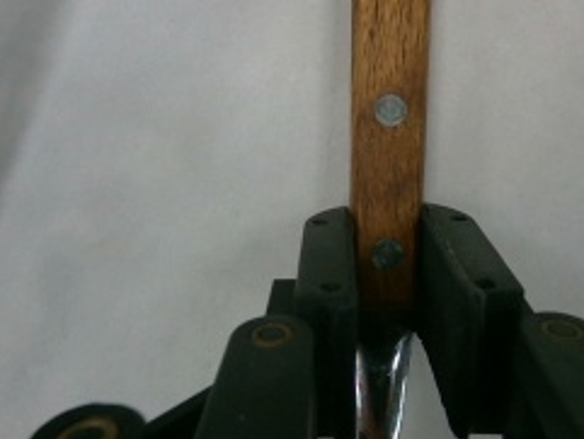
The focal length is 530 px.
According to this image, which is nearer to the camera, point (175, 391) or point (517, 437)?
point (517, 437)

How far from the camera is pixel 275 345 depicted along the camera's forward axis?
0.066 metres

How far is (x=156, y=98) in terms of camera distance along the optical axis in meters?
0.113

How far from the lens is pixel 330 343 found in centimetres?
7.1

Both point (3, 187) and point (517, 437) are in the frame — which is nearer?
point (517, 437)

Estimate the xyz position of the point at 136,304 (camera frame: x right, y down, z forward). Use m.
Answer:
(-0.032, 0.018, 0.115)

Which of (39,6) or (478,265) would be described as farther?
(39,6)

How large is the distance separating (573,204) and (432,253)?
0.138 ft

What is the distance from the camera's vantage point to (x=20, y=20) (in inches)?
4.57

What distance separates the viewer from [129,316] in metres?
0.116

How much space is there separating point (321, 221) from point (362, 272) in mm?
11

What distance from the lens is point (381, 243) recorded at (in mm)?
88

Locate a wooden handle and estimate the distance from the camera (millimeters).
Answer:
(391, 69), 83 millimeters

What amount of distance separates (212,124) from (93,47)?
0.030 m

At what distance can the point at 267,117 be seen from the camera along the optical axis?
0.110 m

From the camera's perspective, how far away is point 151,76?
0.113 meters

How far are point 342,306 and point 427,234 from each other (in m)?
0.024

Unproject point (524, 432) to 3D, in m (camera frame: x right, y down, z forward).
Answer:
(0.030, 0.028, 0.066)
